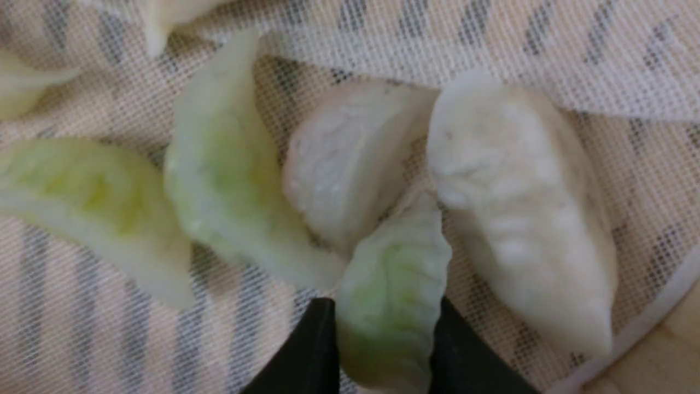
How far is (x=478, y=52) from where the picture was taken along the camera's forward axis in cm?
11.1

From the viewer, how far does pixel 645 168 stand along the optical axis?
4.63 inches

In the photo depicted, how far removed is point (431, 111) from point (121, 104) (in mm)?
73

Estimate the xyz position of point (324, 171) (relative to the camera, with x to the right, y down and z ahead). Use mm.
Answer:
(-8, -7, 106)

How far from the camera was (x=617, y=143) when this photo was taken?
117mm

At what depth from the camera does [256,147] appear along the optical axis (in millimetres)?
110

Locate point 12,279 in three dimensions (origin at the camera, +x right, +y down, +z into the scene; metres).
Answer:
(-0.087, 0.018, 0.124)

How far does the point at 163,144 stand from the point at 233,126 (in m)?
0.023

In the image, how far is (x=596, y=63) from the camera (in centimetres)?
11.3

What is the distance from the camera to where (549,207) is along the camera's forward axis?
0.352 ft

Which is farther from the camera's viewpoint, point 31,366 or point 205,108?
point 31,366

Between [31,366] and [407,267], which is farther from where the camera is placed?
[31,366]

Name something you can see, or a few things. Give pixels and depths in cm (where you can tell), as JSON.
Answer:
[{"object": "green dumpling", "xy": [391, 296], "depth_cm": 9.5}, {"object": "mesh liner", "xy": [547, 44]}]

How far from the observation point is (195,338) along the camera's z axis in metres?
0.126

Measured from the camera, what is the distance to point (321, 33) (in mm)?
114

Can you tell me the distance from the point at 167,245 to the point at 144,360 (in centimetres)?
3.6

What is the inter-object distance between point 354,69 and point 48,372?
0.364 feet
